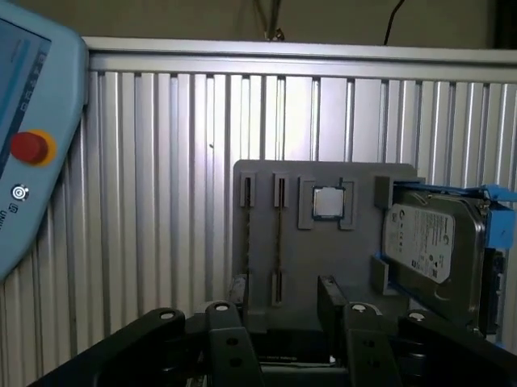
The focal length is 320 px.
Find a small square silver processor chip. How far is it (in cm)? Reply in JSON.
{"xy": [329, 197], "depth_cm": 34.9}
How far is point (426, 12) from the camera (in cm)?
112.2
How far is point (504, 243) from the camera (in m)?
0.216
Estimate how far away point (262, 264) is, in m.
0.364
